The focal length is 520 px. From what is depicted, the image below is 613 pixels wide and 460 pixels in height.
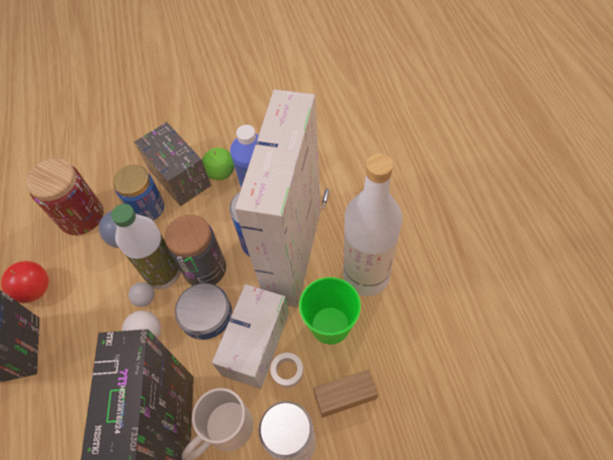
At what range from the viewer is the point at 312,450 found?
69.4cm

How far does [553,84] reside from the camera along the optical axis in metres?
1.041

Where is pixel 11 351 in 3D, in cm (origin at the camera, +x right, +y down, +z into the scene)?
(-41.9, 17.3, 74.2)

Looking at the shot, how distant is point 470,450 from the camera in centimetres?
72.0

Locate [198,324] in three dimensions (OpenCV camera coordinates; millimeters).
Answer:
(-163, 143, 792)

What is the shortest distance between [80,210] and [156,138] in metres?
0.176

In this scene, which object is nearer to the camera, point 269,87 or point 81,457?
point 81,457

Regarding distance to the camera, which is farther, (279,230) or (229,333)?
(229,333)

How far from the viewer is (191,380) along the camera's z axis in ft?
2.539

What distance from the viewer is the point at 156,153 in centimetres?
89.9

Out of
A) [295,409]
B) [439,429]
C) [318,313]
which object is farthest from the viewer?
[318,313]

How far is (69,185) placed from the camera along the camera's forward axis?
82.6 centimetres

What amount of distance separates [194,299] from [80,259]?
237mm

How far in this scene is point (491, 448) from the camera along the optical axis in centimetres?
71.9

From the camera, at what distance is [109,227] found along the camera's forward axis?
852 millimetres

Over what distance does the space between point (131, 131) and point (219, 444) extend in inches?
25.10

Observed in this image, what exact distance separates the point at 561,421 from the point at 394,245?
341mm
